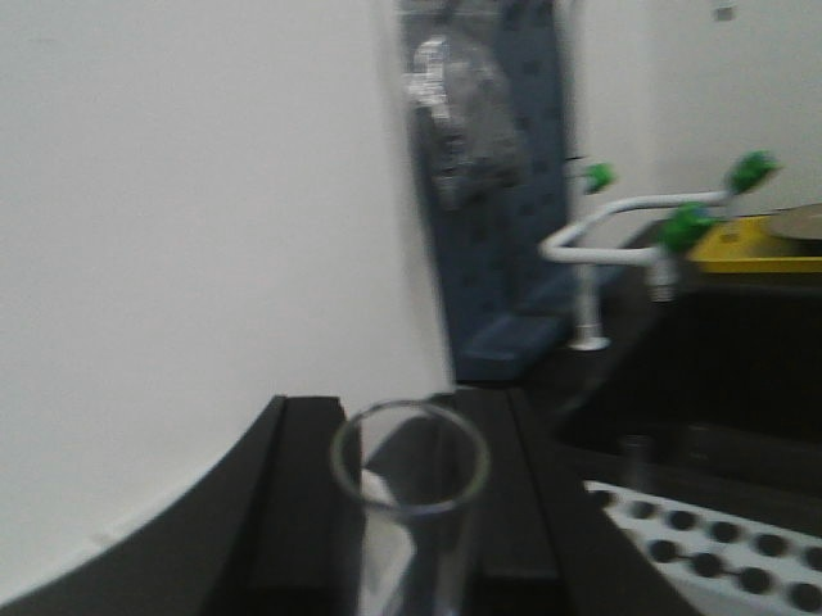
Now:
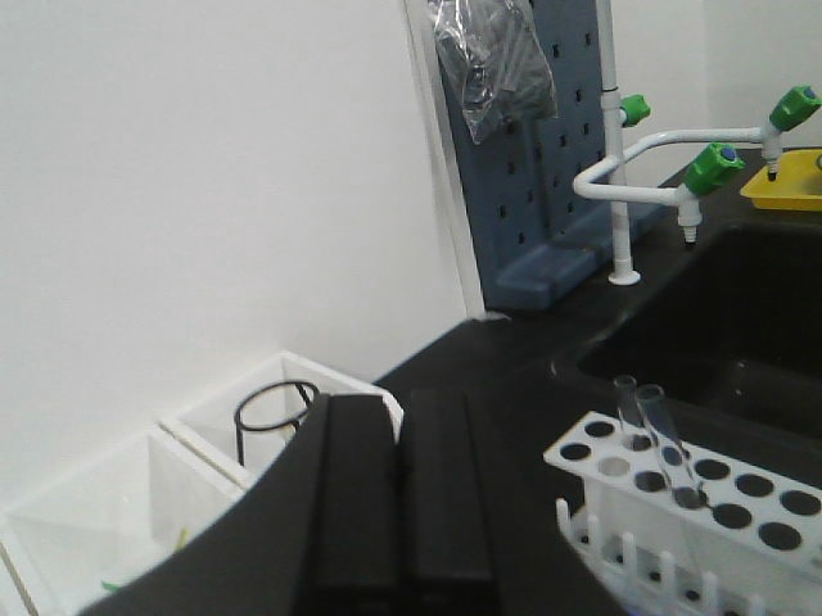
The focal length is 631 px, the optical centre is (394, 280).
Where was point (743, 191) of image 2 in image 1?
[690, 256]
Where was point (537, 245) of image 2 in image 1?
[501, 314]
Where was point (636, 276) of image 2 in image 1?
[602, 341]
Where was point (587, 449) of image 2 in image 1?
hidden
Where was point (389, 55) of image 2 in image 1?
[357, 122]
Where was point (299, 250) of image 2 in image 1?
[266, 318]
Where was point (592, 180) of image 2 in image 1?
[562, 244]
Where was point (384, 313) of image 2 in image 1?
[352, 385]
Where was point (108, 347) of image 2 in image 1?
[53, 429]
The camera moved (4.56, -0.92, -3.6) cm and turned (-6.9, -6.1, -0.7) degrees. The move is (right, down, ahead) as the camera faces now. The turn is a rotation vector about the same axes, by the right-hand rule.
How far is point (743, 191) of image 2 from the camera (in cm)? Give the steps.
Same point in image 1: (690, 256)
Lens distortion: small
Without the rotation = (690, 256) rotated by (6.9, 6.1, 0.7) degrees = (782, 180)
Parallax in x = 782 - 743 = 39 px
Pixels from centre = 782 - 394 = 388 px
Depth = (focal length × move right - pixels from centre × move ahead) / parallax = (631 × 4.56 - 388 × (-3.6)) / 39 = (2877.36 - (-1396.8)) / 39 = 4274.16 / 39 = 109.6 cm
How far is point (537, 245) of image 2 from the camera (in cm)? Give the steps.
Same point in image 1: (501, 314)
Lens distortion: small
Without the rotation = (501, 314) rotated by (6.9, 6.1, 0.7) degrees = (572, 240)
Parallax in x = 572 - 537 = 35 px
Pixels from centre = 572 - 394 = 178 px
Depth = (focal length × move right - pixels from centre × move ahead) / parallax = (631 × 4.56 - 178 × (-3.6)) / 35 = (2877.36 - (-640.8)) / 35 = 3518.16 / 35 = 100.5 cm
